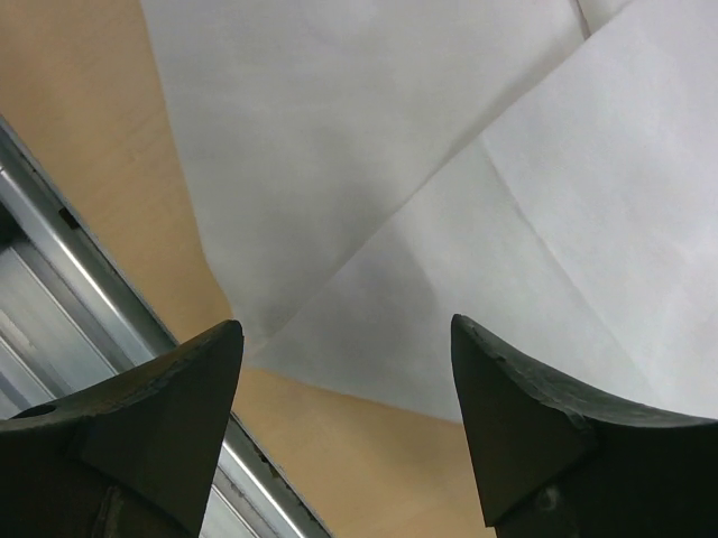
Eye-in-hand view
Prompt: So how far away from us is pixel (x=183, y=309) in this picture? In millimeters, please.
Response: Depth: 175 millimeters.

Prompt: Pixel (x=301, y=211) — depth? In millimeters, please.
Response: Looks like 165 millimeters.

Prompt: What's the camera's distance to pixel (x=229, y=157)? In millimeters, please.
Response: That's 160 millimeters.

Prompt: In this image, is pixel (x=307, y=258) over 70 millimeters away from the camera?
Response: Yes

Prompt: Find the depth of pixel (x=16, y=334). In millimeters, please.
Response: It's about 175 millimeters away.

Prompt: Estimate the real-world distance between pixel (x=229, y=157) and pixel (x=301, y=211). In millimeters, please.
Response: Around 32 millimeters, point to point.

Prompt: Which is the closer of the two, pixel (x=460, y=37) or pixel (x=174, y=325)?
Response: I'd say pixel (x=460, y=37).

